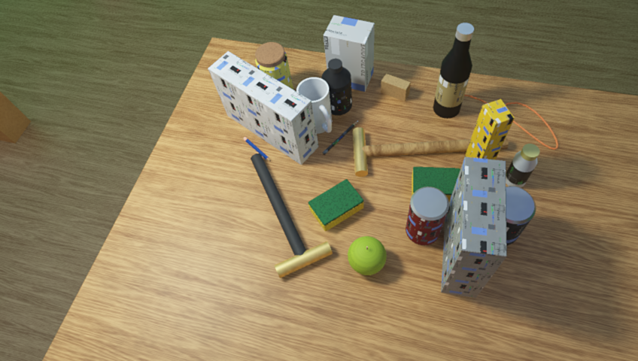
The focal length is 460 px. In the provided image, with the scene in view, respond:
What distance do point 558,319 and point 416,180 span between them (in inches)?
13.70

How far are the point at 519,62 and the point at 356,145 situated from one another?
159.9cm

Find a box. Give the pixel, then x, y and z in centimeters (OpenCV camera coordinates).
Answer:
(395,87), at (17.2, -21.0, 104.4)

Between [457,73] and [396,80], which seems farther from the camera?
[396,80]

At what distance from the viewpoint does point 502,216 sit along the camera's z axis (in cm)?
68.1

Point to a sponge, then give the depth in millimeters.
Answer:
(335, 204), 912 millimeters

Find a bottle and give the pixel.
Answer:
(522, 165)

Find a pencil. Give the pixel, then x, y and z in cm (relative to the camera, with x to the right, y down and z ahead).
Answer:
(339,138), at (4.6, -9.2, 102.4)

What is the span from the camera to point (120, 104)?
2320 mm

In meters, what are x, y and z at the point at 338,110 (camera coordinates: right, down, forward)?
(0.045, -0.158, 1.050)

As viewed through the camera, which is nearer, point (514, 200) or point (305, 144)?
point (514, 200)

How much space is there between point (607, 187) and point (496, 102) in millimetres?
322

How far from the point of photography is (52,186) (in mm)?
2108

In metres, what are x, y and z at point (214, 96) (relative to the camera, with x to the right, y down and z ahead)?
(-0.254, -0.204, 1.126)

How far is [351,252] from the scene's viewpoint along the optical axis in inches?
33.04

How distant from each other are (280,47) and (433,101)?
36.8 cm

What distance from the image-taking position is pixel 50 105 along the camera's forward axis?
235.6 cm

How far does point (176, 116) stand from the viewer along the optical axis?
1.106 m

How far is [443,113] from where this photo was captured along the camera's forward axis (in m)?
1.023

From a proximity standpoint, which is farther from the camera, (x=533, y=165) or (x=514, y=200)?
(x=533, y=165)

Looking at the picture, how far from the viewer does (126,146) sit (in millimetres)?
2184
